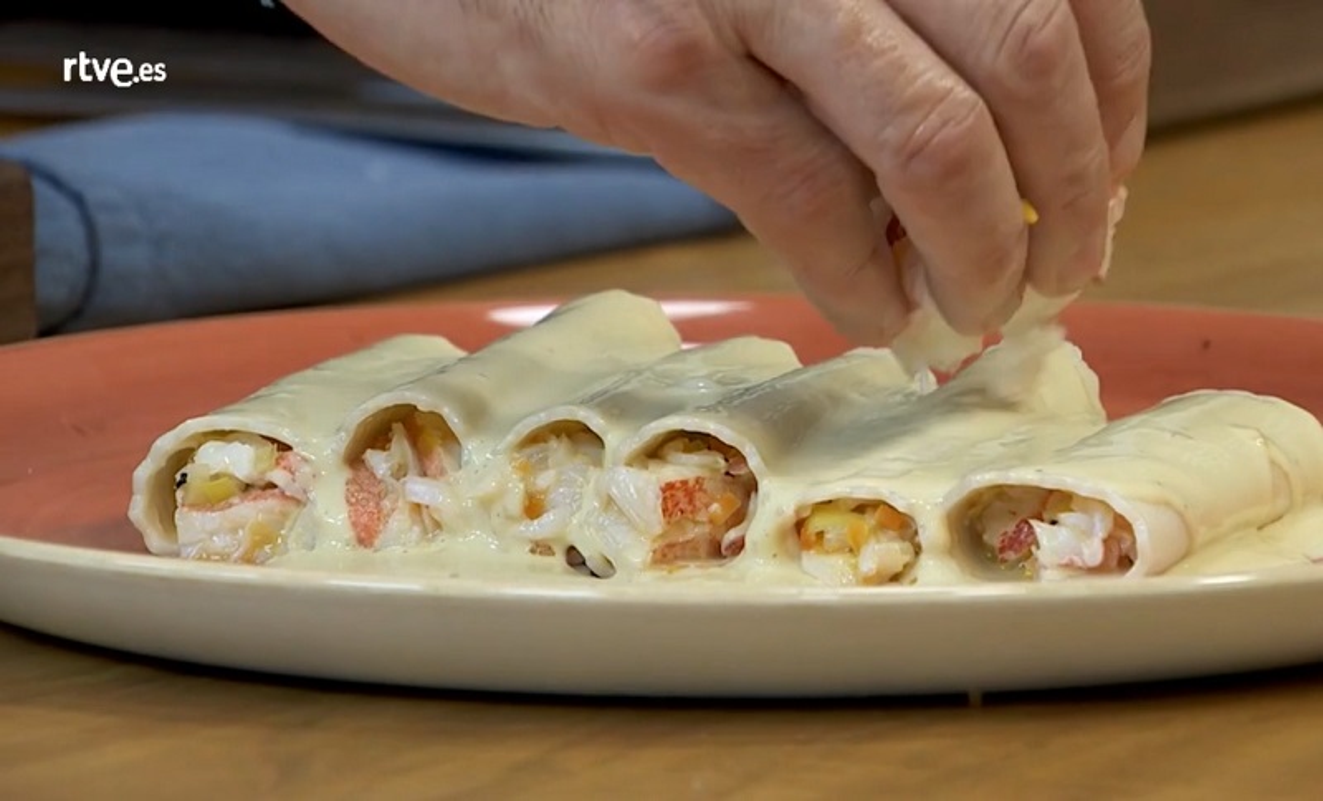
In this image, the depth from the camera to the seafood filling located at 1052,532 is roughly 21.1 inches.
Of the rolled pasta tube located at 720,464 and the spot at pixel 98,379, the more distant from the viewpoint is the spot at pixel 98,379.
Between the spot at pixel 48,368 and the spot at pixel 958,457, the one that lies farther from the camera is the spot at pixel 48,368.
